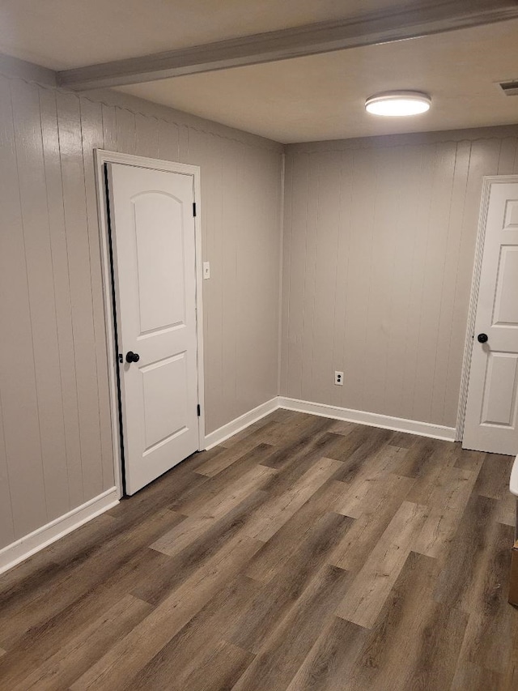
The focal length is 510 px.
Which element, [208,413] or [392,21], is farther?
[208,413]

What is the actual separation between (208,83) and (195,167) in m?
0.94

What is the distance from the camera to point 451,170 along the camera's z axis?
3.83 metres

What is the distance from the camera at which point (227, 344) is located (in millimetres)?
4098

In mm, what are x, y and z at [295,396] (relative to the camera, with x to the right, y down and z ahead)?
(354, 490, 4898)

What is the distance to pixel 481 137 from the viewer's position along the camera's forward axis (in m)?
3.67

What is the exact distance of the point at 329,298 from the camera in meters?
4.51

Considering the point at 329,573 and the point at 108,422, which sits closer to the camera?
the point at 329,573

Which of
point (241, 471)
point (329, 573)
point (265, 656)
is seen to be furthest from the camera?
point (241, 471)

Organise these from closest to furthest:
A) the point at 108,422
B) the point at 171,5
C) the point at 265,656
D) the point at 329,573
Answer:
the point at 171,5 < the point at 265,656 < the point at 329,573 < the point at 108,422

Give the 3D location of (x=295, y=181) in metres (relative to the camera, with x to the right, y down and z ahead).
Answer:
(0.32, -1.44, 4.48)

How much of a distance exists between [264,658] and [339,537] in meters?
0.95

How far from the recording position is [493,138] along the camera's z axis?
364 cm

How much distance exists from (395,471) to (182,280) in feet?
6.62

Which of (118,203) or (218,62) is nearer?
(218,62)

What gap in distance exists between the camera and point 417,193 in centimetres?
399

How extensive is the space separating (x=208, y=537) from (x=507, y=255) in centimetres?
283

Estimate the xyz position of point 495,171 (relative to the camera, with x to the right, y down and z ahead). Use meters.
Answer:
(1.71, -1.26, 3.68)

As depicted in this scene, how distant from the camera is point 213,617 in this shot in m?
2.25

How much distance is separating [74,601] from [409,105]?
300 cm

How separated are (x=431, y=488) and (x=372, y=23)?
2746 millimetres

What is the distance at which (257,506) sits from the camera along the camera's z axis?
3174mm

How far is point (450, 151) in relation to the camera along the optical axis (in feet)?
12.5
